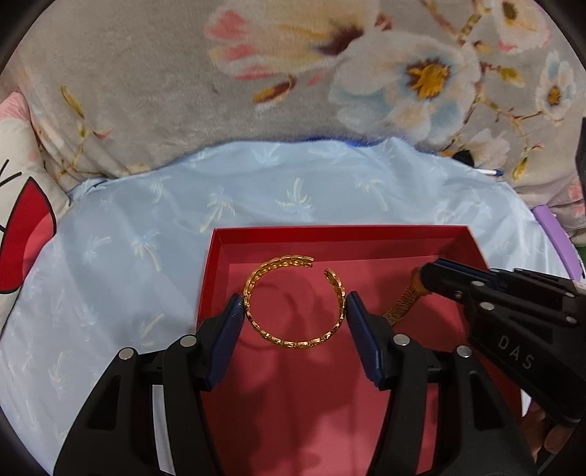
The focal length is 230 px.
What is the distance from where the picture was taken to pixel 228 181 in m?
0.249

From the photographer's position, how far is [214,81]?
0.664 feet

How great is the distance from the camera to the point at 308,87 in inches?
8.82

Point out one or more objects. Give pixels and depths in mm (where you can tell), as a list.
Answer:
- gold cuff bangle (295, 302)
- red box (330, 234): 180 mm

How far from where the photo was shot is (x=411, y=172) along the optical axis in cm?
25.2

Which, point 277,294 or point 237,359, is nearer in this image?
point 237,359

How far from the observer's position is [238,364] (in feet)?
0.489

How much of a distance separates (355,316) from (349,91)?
0.255m

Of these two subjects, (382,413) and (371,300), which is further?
(371,300)

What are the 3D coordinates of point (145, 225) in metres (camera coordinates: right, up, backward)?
(-0.164, 0.013, -0.212)

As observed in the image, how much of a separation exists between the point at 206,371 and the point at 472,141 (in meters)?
0.465

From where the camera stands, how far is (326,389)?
5.49 inches

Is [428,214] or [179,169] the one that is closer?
[428,214]

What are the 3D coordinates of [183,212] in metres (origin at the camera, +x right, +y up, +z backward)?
(-0.120, 0.027, -0.225)

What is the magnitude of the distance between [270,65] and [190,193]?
0.173 meters

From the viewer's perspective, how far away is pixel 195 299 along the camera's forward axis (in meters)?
0.179

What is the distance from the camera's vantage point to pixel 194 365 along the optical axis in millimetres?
66

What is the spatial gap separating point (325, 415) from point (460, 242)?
0.205m
